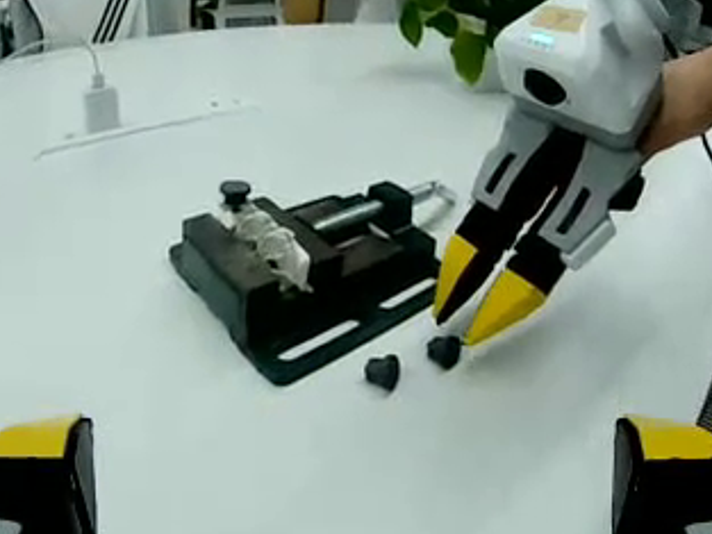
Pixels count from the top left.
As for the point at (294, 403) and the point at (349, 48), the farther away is the point at (349, 48).
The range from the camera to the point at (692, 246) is 40.3cm.
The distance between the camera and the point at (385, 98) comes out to 67.8cm.
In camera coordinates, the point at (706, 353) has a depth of 27.5cm.
